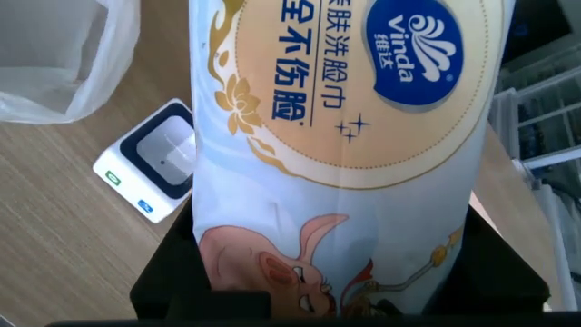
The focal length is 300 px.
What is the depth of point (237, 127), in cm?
6.4
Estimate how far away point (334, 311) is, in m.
0.073
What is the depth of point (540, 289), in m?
0.067
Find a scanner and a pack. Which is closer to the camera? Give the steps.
Scanner: at (160, 163), depth ≈ 31.8 cm
Pack: at (345, 155), depth ≈ 6.3 cm
Compare the depths: 6.3 < 31.8
Closer to the camera: pack
